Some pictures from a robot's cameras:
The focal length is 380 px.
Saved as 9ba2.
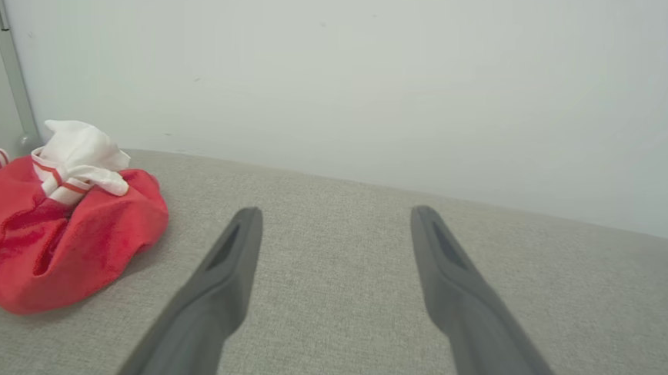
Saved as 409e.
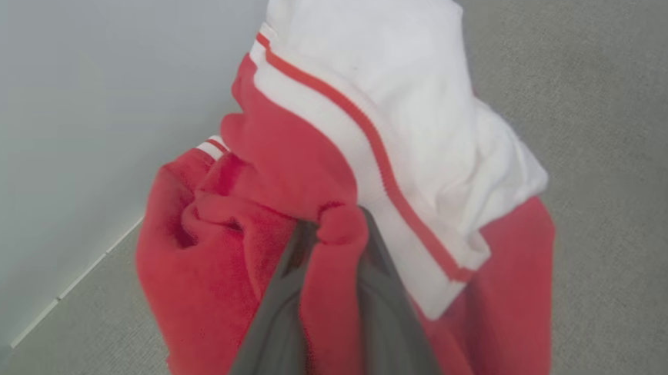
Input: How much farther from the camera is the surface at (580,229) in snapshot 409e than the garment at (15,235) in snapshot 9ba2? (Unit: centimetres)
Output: 5.7 cm
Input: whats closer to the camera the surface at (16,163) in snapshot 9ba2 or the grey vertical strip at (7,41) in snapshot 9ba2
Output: The surface at (16,163) in snapshot 9ba2
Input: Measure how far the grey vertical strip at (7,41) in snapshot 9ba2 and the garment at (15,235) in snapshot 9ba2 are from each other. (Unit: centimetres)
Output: 62.2 cm
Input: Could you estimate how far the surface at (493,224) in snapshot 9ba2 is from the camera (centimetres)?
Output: 41.8 cm
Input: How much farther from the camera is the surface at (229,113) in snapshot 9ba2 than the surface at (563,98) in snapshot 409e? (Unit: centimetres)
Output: 31.7 cm
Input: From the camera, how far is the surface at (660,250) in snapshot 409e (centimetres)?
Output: 28.4 cm
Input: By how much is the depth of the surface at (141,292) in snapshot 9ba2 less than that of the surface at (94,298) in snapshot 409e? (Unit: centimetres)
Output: 5.8 cm
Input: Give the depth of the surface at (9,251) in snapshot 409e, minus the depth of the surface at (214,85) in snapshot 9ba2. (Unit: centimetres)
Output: -20.2 cm
